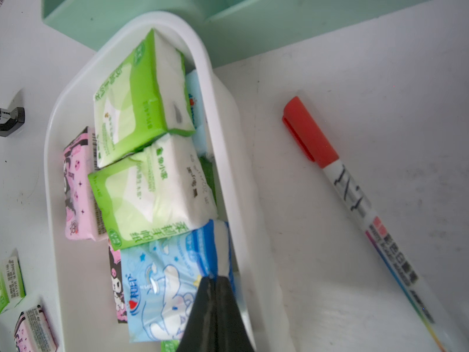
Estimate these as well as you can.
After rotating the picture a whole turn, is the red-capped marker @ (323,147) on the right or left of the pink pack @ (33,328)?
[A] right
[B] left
[A]
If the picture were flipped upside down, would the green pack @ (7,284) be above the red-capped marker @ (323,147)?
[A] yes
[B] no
[A]
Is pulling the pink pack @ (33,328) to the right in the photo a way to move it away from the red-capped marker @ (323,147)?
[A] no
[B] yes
[A]
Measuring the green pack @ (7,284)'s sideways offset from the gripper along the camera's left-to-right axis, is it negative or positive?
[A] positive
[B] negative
[B]
